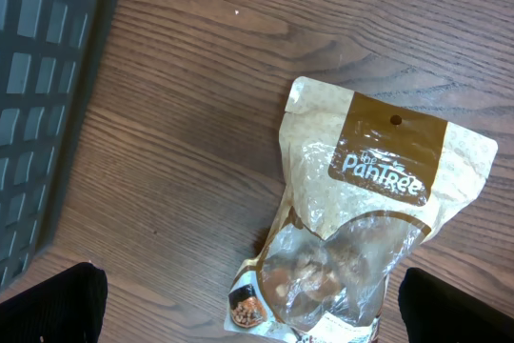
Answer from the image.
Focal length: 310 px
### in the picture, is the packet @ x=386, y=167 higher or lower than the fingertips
In the picture, the packet @ x=386, y=167 appears higher than the fingertips.

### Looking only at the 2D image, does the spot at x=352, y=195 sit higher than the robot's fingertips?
Yes.

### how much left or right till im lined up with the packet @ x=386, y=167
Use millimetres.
Maybe 95 mm to the right.

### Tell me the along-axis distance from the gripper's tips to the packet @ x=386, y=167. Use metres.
I'd say 0.121 m.

